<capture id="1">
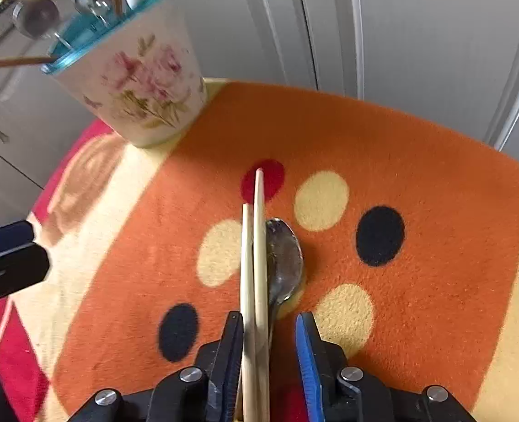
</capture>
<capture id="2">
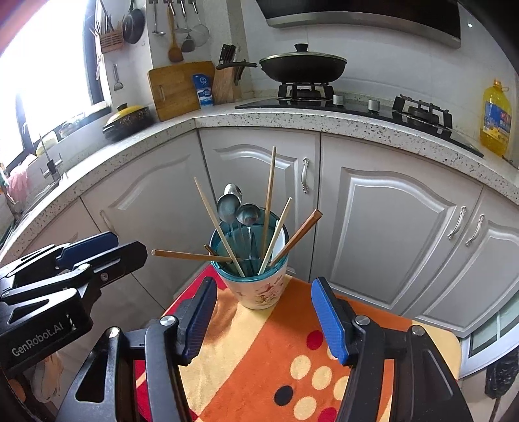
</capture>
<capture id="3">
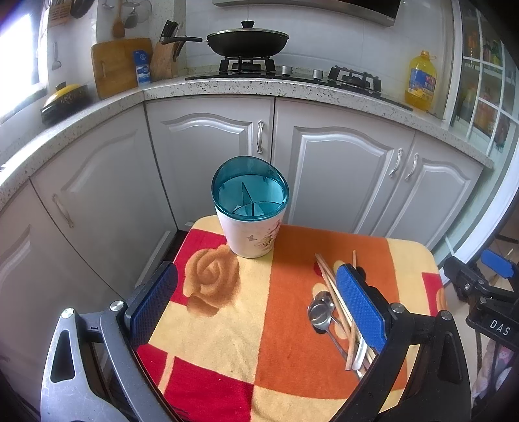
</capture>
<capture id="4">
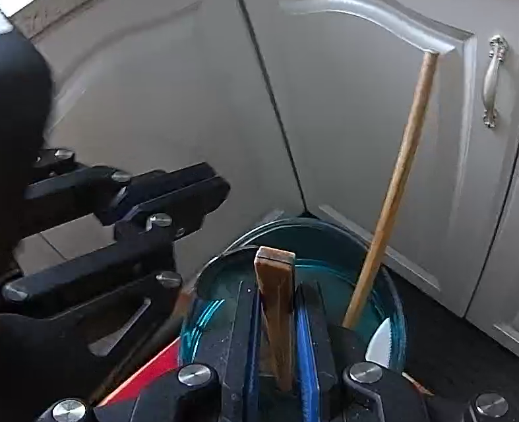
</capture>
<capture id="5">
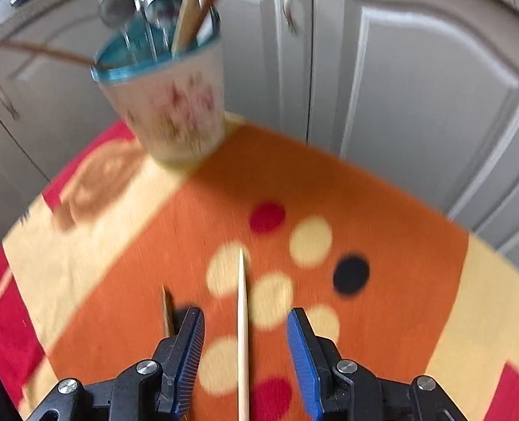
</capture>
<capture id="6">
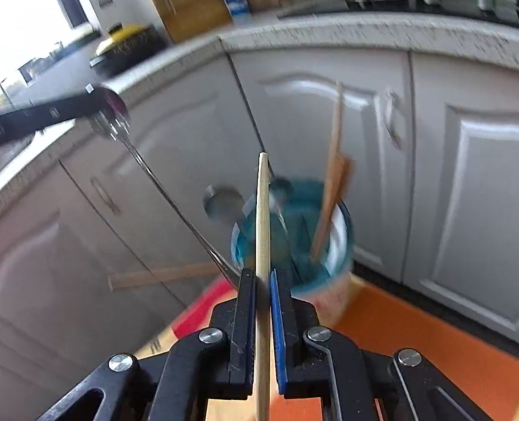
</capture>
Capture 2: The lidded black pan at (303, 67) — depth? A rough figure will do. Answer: approximately 47 cm
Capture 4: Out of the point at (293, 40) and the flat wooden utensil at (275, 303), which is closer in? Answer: the flat wooden utensil at (275, 303)
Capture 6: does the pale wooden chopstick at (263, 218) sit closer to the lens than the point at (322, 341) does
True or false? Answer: false
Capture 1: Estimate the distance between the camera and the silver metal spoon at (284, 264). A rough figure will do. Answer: approximately 15 cm
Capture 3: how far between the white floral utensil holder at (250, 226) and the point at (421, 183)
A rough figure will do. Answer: approximately 67 cm
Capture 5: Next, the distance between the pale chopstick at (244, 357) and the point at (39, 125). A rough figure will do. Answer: approximately 66 cm
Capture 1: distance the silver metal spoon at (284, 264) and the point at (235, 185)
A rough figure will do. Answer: approximately 7 cm
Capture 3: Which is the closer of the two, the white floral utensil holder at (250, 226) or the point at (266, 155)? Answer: the white floral utensil holder at (250, 226)
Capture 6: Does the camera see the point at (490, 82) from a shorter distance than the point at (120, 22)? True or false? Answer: true
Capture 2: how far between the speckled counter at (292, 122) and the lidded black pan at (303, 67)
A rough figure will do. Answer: approximately 26 cm
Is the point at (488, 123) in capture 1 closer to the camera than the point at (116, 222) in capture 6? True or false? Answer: true
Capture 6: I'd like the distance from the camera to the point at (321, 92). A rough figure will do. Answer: approximately 53 cm
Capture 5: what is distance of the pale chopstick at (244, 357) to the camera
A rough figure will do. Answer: approximately 15 cm
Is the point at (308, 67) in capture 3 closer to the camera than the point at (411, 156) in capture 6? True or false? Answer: false
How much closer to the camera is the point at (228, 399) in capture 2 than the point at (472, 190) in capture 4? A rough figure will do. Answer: 25 cm
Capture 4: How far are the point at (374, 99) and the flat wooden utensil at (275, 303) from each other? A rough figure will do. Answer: approximately 46 cm
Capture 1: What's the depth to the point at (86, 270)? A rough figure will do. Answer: approximately 19 cm
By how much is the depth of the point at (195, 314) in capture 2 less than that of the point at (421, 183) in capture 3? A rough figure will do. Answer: 45 cm
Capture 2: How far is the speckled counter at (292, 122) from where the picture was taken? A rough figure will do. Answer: approximately 43 cm
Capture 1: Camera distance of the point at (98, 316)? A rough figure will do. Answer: approximately 17 cm
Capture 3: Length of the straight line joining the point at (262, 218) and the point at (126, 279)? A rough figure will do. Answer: approximately 65 cm
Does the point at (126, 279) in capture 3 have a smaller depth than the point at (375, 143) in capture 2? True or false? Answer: false
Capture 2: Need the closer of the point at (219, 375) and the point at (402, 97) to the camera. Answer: the point at (219, 375)
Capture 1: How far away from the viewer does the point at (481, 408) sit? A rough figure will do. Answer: approximately 8 cm
